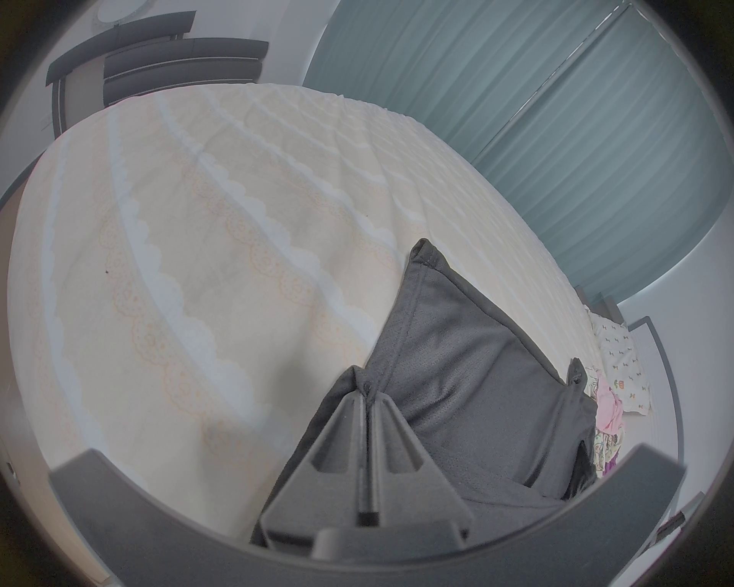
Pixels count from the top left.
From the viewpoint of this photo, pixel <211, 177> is 12.0cm away.
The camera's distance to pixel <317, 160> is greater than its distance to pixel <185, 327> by 11.9cm.
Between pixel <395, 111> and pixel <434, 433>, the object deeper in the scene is pixel <395, 111>.
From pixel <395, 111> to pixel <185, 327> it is 177.2cm.
